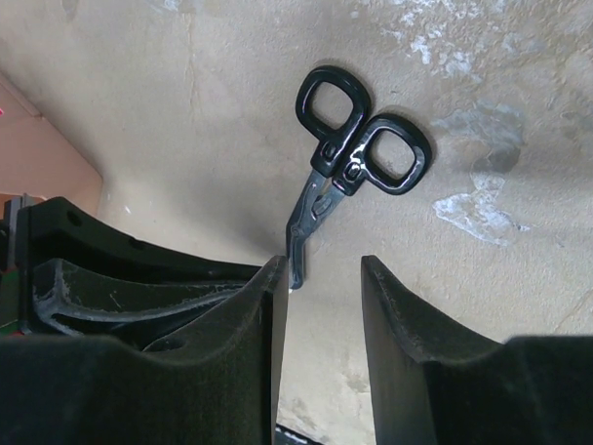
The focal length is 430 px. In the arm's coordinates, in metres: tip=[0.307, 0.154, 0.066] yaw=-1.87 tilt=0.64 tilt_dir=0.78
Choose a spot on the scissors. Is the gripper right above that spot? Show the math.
Scissors: pixel (345, 166)
Where the gripper would land: (388, 197)
Gap right in the image ≈ -0.020 m
Gap up in the image ≈ 0.010 m
Image right, in the arm's axes = (cos(yaw), sin(yaw)) = (cos(-1.87), sin(-1.87)) = (-0.295, -0.956)
Image up, in the arm's axes = (-sin(yaw), cos(yaw)) = (0.956, -0.295)
Move = gap right · image right + gap up · image up = -0.020 · (-0.295, -0.956) + 0.010 · (0.956, -0.295) = (0.015, 0.016) m
Goal = tip + move = (0.307, 0.154) + (0.015, 0.016) = (0.322, 0.170) m
Distance to move = √(0.015² + 0.016²) = 0.022 m
Lined up (within 0.02 m)? 0.022 ≥ 0.02, so no
